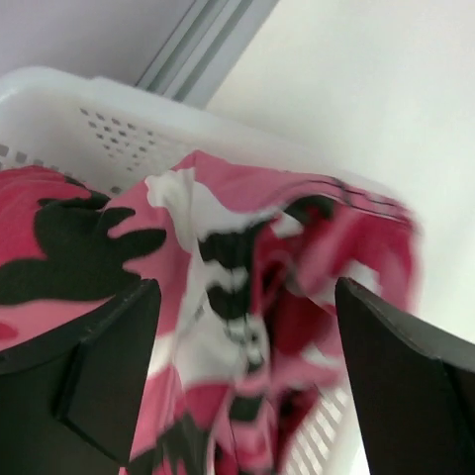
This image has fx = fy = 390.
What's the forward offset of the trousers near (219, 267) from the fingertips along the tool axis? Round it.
Approx. 1 cm.

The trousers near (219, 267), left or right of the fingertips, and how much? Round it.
Close to 1 cm to the left.

